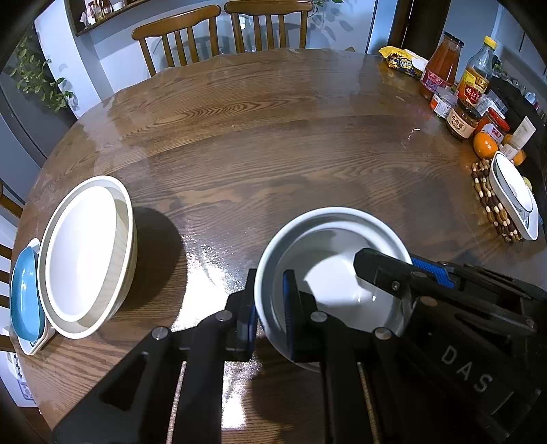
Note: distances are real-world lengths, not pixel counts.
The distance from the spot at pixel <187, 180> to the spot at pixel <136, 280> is 11.2 cm.
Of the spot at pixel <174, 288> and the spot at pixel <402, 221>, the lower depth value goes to the spot at pixel <174, 288>.
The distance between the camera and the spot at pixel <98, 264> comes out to 10.2 cm.
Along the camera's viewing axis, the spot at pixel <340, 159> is 21.2 cm out.
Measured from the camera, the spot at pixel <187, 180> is 20.0 cm away.
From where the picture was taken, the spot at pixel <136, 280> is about 15.3 cm away.
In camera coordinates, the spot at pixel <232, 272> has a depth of 16.0 cm.
